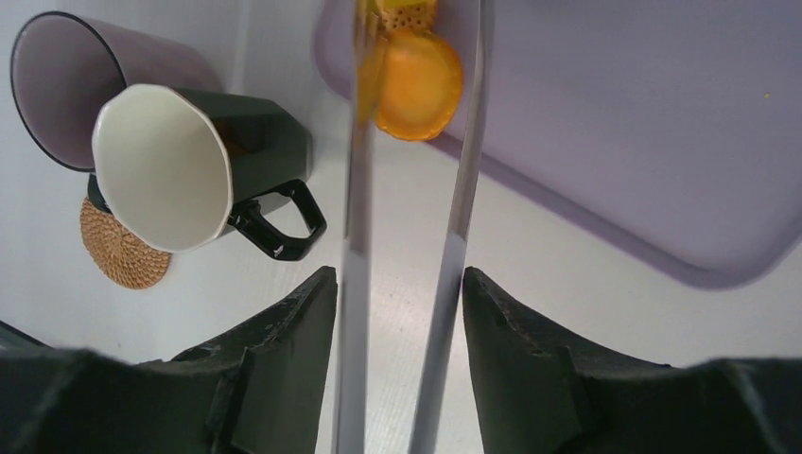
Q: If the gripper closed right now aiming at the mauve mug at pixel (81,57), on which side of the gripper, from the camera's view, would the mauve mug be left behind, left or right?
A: left
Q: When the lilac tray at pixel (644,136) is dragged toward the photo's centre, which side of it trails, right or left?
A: right
